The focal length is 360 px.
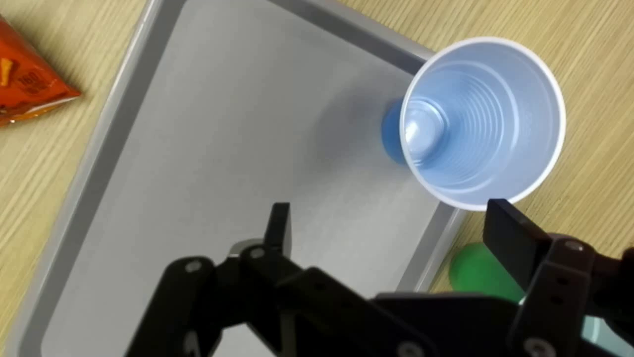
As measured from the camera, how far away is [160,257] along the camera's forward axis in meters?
0.315

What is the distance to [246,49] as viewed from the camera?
298 millimetres

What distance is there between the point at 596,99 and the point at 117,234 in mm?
437

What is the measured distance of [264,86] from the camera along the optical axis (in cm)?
30.2

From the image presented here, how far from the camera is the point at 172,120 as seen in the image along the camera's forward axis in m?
0.301

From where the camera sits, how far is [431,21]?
0.307m

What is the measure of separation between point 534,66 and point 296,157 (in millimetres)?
183

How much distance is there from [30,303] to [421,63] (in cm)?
37.7

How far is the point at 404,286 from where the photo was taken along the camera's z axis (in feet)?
1.066

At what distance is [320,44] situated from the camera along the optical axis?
0.987ft

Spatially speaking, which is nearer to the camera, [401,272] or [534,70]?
[534,70]

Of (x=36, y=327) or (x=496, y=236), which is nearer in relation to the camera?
(x=496, y=236)

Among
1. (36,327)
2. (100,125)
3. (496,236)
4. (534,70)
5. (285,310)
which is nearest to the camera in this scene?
(285,310)

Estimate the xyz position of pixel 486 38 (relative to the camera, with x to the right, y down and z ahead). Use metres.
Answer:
(0.088, -0.072, 0.191)

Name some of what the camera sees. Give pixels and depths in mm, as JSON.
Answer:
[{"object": "green cup", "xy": [480, 270], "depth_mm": 293}]

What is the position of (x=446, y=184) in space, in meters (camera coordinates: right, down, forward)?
(0.085, 0.007, 0.243)

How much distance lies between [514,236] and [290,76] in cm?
22.0

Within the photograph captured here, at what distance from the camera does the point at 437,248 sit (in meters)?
0.311
